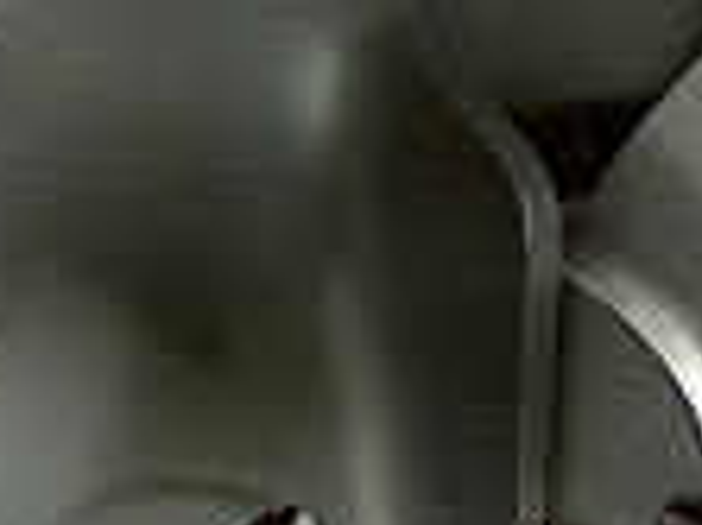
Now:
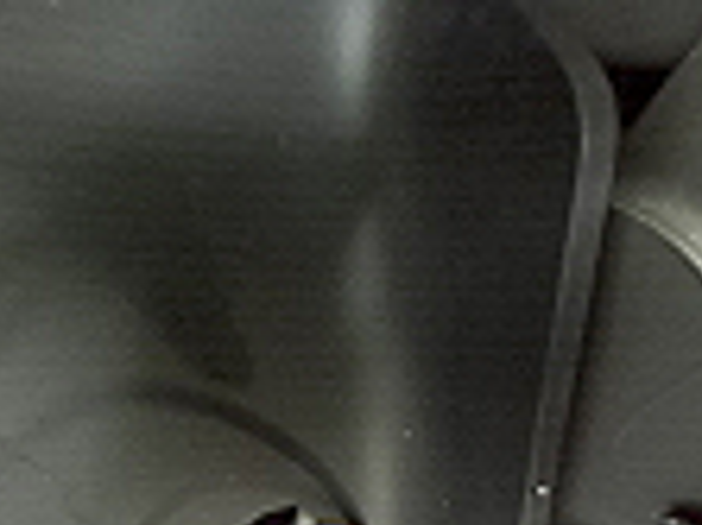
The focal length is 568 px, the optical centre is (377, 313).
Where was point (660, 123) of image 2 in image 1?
[601, 200]
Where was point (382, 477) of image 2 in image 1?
out of view
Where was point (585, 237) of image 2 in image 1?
[541, 312]
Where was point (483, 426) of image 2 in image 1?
[471, 481]
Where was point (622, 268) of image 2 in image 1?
[581, 334]
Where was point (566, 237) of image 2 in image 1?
[523, 314]
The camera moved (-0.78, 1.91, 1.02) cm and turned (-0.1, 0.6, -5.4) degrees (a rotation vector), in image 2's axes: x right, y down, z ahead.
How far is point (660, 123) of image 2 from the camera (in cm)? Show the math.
Same point in image 1: (601, 200)
Lens distortion: small
Corrected for the turn = (601, 200) rotated by (0.1, -0.6, 5.4) degrees = (604, 221)
Shift in y = 221 - 123 = 98 px
Pixels from centre = 221 - 313 = -92 px
Depth = (focal length * move down - pixels from centre * move ahead) / shift = (568 * 1.91 - (-92) * 1.02) / 98 = (1084.88 - (-93.84)) / 98 = 1178.72 / 98 = 12.0 cm
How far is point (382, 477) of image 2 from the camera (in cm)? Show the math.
Same point in image 1: out of view, so can't triangulate
Estimated depth ~ 16.2 cm
